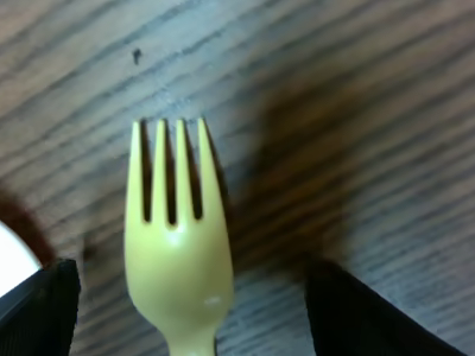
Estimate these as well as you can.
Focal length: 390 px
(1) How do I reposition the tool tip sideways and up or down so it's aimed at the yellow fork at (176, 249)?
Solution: Move the gripper 0.2 centimeters to the left and 0.9 centimeters up.
